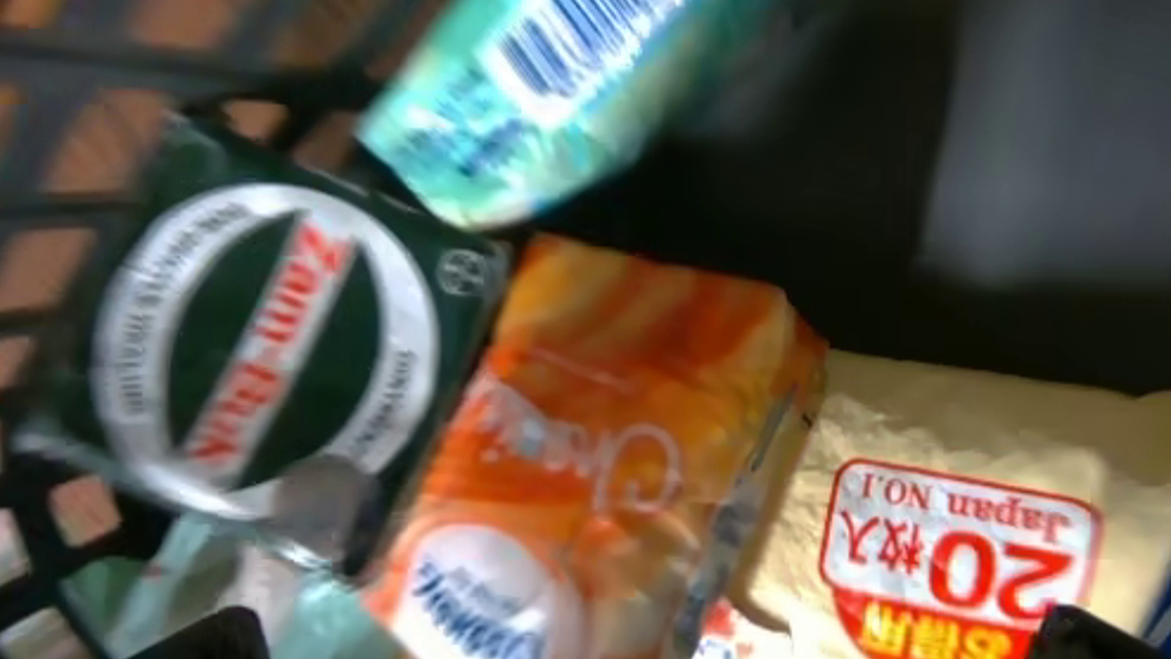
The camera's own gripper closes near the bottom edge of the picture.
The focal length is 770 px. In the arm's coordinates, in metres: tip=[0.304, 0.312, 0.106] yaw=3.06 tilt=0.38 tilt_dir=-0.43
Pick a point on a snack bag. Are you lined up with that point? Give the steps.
Snack bag: at (600, 477)
Going straight down, the gripper lands at: (676, 578)
Offset right in the image: about -0.013 m
Offset up in the image: about 0.012 m
Image right, in the arm's axes = (cos(yaw), sin(yaw)) = (cos(3.06), sin(3.06)) = (-0.997, 0.082)
Image up, in the arm's axes = (-sin(yaw), cos(yaw)) = (-0.082, -0.997)
Move = offset right * image right + offset up * image up = -0.013 * (-0.997, 0.082) + 0.012 * (-0.082, -0.997) = (0.012, -0.013) m
New position = tip + move = (0.304, 0.312) + (0.012, -0.013) = (0.316, 0.299) m
Distance to move = sqrt(0.012^2 + (-0.013)^2) = 0.018 m
Lined up (within 0.02 m)? 0.018 < 0.02, so yes
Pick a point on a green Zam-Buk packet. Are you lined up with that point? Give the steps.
Green Zam-Buk packet: at (273, 352)
Going straight down, the gripper lands at: (676, 578)
Offset right in the image: about -0.075 m
Offset up in the image: about 0.024 m
Image right, in the arm's axes = (cos(yaw), sin(yaw)) = (cos(3.06), sin(3.06)) = (-0.997, 0.082)
Image up, in the arm's axes = (-sin(yaw), cos(yaw)) = (-0.082, -0.997)
Move = offset right * image right + offset up * image up = -0.075 * (-0.997, 0.082) + 0.024 * (-0.082, -0.997) = (0.073, -0.030) m
New position = tip + move = (0.304, 0.312) + (0.073, -0.030) = (0.377, 0.282) m
Distance to move = sqrt(0.073^2 + (-0.030)^2) = 0.079 m
Lined up (within 0.02 m)? 0.079 >= 0.02, so no
